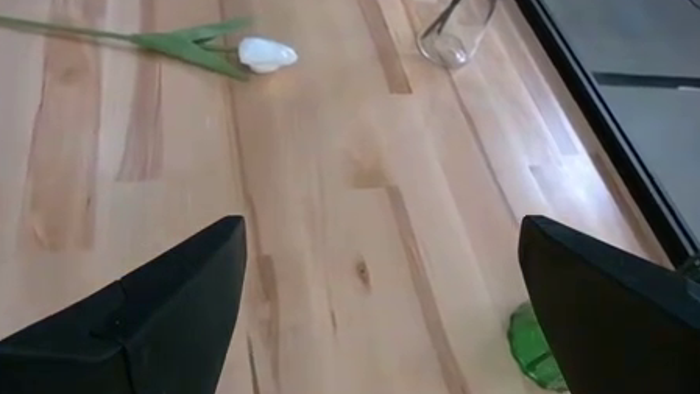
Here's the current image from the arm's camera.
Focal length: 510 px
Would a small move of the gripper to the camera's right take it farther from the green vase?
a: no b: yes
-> a
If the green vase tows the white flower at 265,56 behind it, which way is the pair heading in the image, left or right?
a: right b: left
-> a
